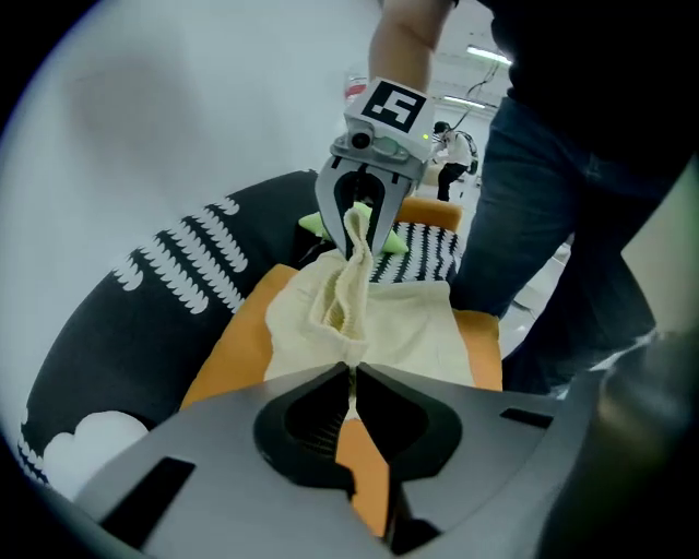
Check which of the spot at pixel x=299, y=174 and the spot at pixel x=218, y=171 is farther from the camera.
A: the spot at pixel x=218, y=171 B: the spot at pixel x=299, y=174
B
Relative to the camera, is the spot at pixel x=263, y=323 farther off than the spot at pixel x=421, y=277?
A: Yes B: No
B
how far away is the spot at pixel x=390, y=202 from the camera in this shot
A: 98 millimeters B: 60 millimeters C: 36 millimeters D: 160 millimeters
D
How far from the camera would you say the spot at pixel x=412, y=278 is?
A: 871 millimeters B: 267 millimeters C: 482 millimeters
C
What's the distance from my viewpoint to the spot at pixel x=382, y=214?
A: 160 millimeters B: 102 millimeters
A
